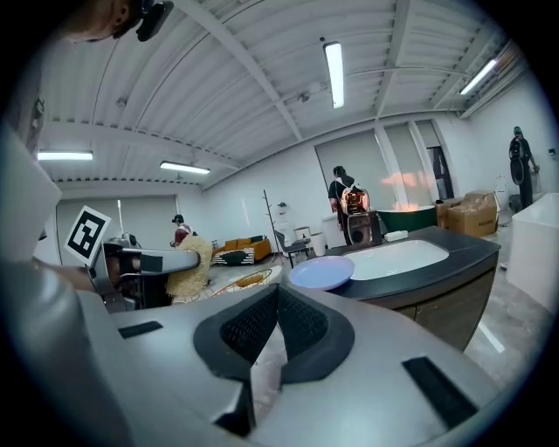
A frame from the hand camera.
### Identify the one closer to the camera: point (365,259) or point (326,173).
Checking point (365,259) against point (326,173), the one with less depth is point (365,259).

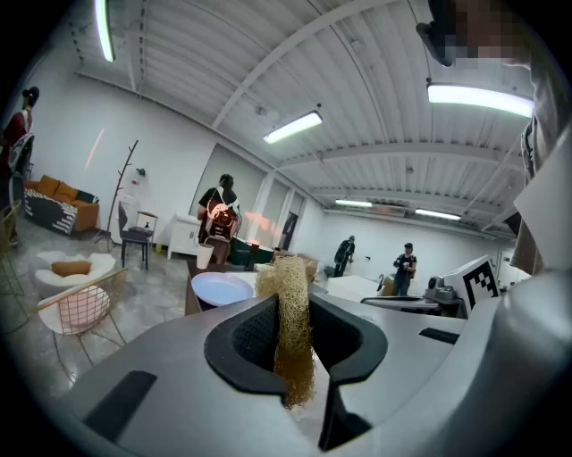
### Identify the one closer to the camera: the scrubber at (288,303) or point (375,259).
Checking the scrubber at (288,303) against point (375,259), the one with less depth is the scrubber at (288,303).

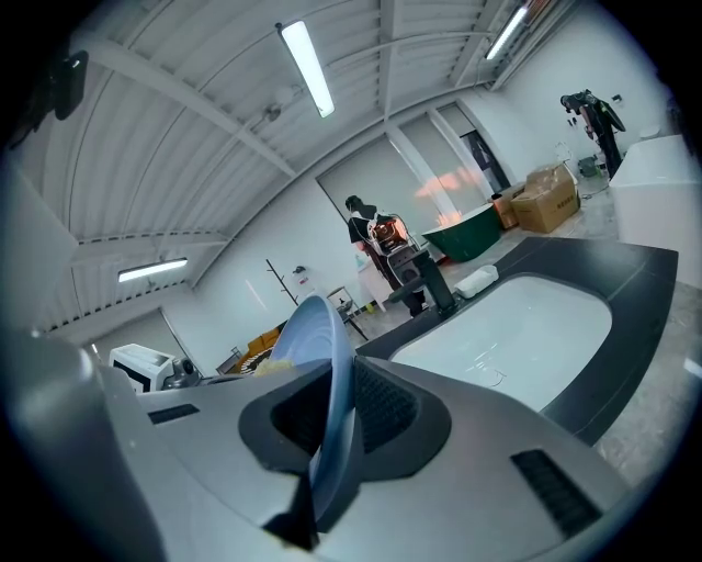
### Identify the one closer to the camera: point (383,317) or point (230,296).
Checking point (383,317) against point (230,296), the one with less depth is point (383,317).

